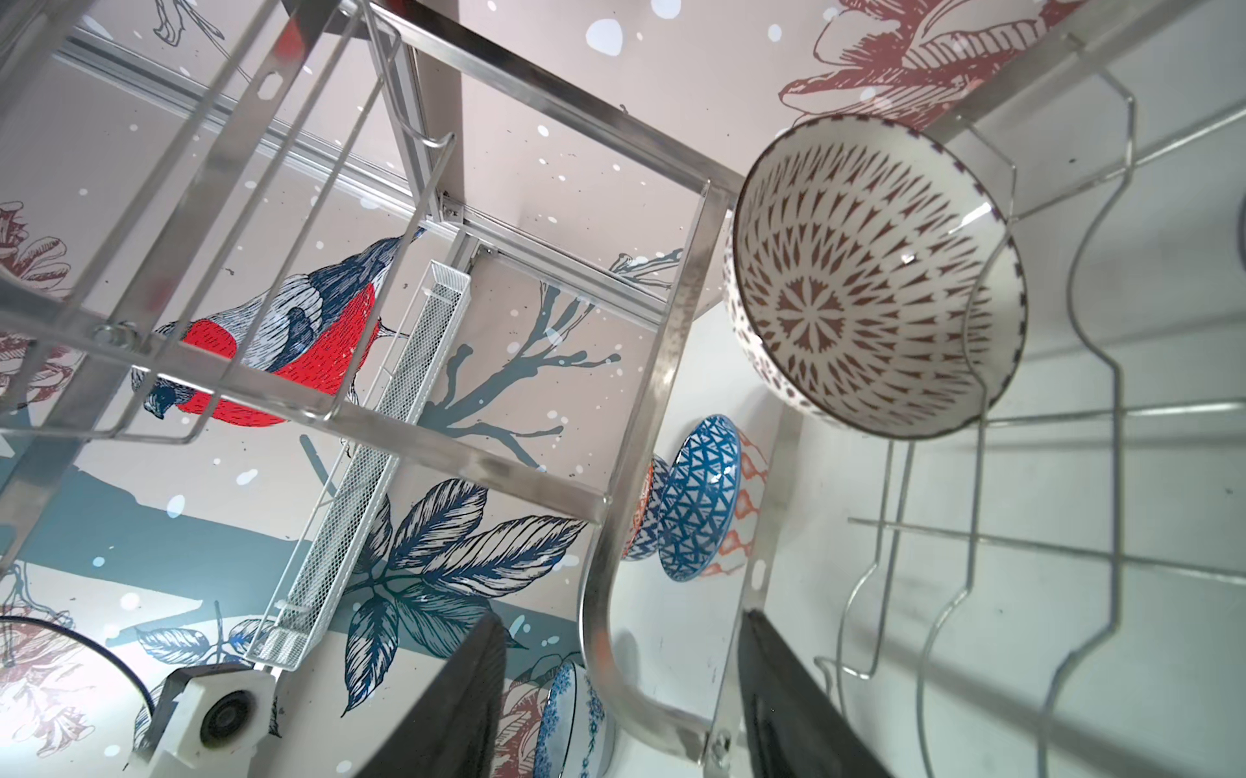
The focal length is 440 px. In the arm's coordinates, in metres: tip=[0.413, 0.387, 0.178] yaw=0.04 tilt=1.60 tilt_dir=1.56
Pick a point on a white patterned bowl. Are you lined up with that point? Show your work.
White patterned bowl: at (870, 282)
Going straight down, the gripper lands: below the picture
Gap right in the picture ≈ 0.092 m
Gap up in the picture ≈ 0.127 m
Picture right, in the arm's axes = (cos(yaw), sin(yaw)) = (cos(0.04), sin(0.04)) = (0.999, 0.040)
Picture up, in the arm's axes = (-sin(yaw), cos(yaw)) = (-0.040, 0.999)
Move = gap right * picture right + gap up * picture up = 0.092 * (0.999, 0.040) + 0.127 * (-0.040, 0.999) = (0.087, 0.131) m
New position = tip + move = (0.413, 0.387) + (0.087, 0.131) = (0.500, 0.518) m
Length of the move = sqrt(0.087^2 + 0.131^2) = 0.157 m
Lined up (within 0.02 m)? 0.157 >= 0.02, so no
